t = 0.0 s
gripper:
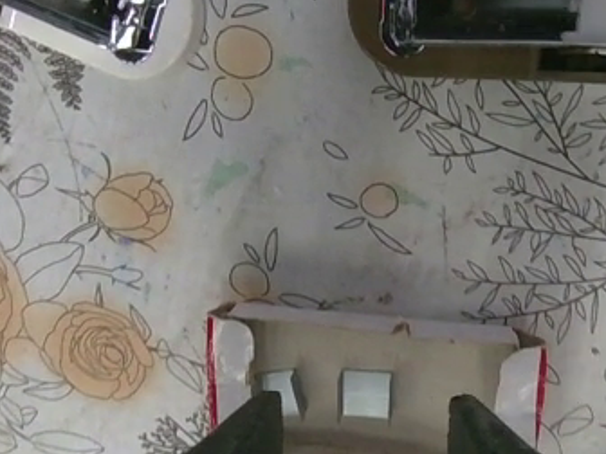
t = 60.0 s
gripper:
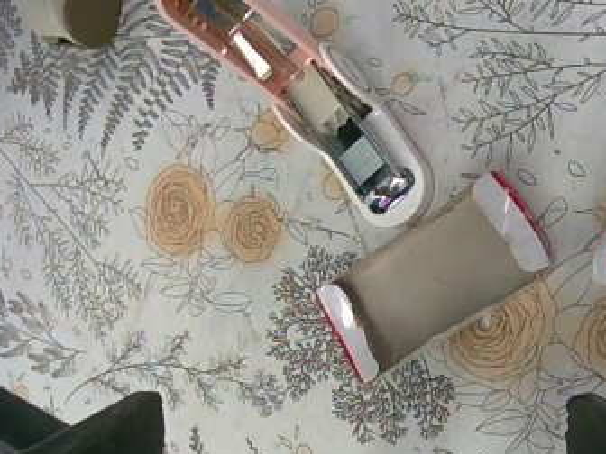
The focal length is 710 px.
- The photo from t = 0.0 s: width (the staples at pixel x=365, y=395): 1.2 cm
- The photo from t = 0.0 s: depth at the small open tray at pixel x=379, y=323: 16.2 cm
